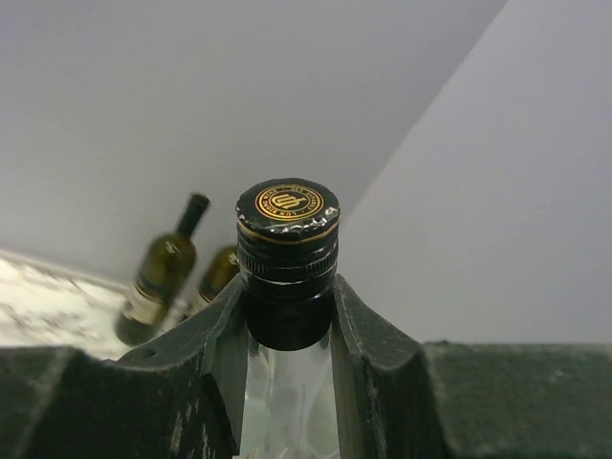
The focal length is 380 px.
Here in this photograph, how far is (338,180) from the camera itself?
661mm

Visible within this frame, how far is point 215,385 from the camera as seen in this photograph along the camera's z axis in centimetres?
7.4

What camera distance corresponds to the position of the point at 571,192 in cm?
43.5

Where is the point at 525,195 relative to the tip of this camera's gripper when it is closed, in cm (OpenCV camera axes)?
(27.8, -6.6, 31.8)

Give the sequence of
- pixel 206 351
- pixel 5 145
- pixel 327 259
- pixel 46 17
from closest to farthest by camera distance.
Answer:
pixel 206 351
pixel 327 259
pixel 46 17
pixel 5 145

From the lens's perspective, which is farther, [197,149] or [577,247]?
[197,149]

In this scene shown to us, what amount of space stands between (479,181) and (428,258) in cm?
12.7

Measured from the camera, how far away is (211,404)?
0.239 ft

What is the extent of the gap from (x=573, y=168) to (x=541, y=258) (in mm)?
113

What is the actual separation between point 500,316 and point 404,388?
1.585ft

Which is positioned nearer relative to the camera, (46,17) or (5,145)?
(46,17)

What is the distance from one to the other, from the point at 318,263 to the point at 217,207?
0.58 meters

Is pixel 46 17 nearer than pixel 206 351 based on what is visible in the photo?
No

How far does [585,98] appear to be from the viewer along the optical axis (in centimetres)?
44.7

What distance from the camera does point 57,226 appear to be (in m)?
0.63

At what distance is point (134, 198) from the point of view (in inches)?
24.51

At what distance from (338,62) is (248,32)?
0.447 feet

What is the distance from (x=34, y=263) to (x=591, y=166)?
83.9 centimetres

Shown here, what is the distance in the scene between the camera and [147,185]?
0.61m

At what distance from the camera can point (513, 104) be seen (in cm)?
50.7

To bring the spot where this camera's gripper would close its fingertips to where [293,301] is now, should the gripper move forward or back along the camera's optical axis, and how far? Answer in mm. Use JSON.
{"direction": "back", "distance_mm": 39}

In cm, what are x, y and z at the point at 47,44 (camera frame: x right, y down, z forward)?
(-34.0, -24.4, 48.1)

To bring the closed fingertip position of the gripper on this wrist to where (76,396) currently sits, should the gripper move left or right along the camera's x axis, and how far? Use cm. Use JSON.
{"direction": "left", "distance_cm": 1.7}

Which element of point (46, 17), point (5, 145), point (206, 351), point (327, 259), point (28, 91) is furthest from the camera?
point (5, 145)

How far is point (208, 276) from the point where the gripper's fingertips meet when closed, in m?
0.50

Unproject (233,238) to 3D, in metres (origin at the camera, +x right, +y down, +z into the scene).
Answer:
(-0.140, 0.012, 0.698)

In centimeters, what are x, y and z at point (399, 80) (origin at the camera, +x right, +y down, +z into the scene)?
(14.0, -23.6, 58.0)
